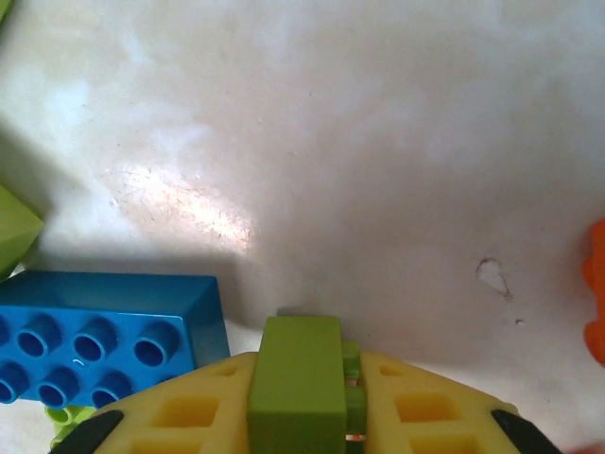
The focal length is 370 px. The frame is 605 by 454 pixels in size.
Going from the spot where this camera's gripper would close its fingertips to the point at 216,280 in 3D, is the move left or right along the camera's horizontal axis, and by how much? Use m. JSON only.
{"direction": "left", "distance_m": 0.024}

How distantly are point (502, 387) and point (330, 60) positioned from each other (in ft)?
0.300

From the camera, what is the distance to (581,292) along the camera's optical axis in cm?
8.4

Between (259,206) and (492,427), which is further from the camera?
(259,206)

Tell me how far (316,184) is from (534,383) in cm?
7.6

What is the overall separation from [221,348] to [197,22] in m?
0.081

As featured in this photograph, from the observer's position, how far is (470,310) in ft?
0.297

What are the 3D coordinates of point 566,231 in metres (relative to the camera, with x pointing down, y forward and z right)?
(0.000, 0.080, 0.057)

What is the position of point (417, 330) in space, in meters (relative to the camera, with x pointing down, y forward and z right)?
(0.025, 0.095, 0.029)

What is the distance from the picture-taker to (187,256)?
0.327ft

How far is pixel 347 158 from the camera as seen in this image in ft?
0.271

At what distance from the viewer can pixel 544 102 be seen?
0.235ft

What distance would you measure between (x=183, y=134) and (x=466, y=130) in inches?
2.48

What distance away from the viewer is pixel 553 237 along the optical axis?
0.081 meters

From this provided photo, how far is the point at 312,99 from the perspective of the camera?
0.080 meters

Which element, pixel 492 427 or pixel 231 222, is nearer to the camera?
pixel 492 427

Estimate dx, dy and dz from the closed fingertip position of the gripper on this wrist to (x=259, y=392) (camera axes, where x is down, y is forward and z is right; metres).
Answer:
(-0.001, -0.016, -0.010)

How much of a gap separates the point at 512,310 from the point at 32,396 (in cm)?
12.9

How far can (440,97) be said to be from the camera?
7.5 cm

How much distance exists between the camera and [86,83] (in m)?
0.087

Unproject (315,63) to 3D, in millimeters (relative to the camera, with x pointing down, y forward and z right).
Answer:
(-35, 77, 3)

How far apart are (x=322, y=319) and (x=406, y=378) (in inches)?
1.06

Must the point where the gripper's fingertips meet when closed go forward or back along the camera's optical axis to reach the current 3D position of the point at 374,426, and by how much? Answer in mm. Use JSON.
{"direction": "back", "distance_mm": 30}

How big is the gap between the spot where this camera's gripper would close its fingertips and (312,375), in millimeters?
12

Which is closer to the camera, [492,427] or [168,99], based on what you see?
[492,427]
